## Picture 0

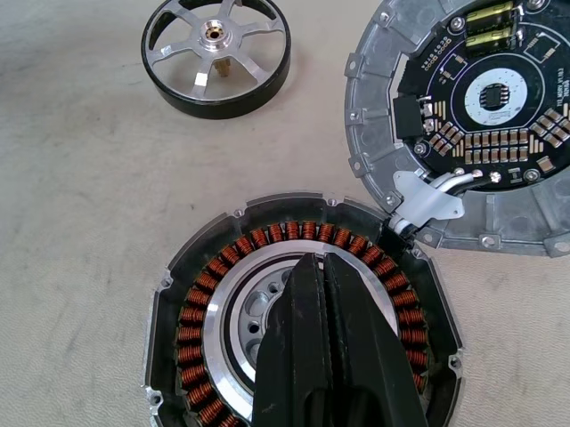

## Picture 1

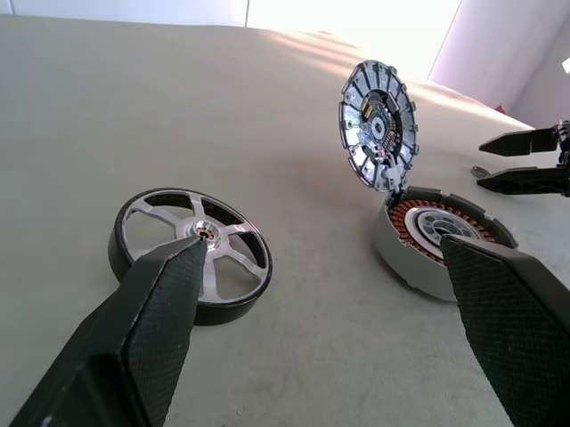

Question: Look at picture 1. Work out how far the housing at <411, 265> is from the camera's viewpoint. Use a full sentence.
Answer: The estimated depth of the housing at <411, 265> from the camera is 21.0 cm.

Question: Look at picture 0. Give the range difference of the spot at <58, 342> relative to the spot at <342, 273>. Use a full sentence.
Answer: The depth of the spot at <58, 342> exceeds that of the spot at <342, 273> by 4.7 cm.

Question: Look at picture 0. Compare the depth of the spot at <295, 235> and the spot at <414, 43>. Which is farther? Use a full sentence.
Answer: Of the spot at <295, 235> and the spot at <414, 43>, the camera is farther from the spot at <295, 235>.

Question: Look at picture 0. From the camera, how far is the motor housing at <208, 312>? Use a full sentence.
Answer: The motor housing at <208, 312> appears at a camera distance of 11.0 cm.

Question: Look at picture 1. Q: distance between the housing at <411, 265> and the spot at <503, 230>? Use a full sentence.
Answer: The distance of the housing at <411, 265> from the spot at <503, 230> is about 8.5 cm.

